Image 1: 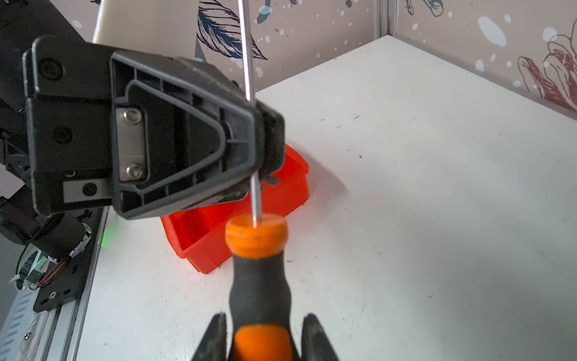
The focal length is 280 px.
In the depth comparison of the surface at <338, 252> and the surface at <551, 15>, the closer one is the surface at <338, 252>.
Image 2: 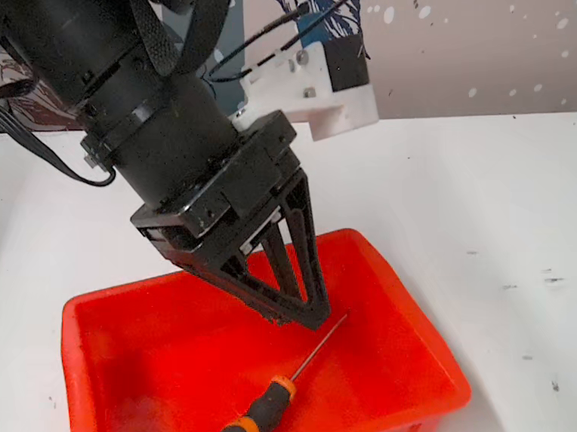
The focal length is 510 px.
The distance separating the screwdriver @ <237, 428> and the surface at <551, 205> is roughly 359 millimetres.
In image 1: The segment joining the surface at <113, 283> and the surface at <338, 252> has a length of 321 millimetres.
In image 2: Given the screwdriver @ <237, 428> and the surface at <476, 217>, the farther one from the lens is the surface at <476, 217>.
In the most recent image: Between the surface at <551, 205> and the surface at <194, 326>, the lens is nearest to the surface at <194, 326>.
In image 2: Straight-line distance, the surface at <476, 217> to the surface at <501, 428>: 196 millimetres.
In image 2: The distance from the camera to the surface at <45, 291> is 367 millimetres.
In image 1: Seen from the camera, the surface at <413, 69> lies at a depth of 562 millimetres.
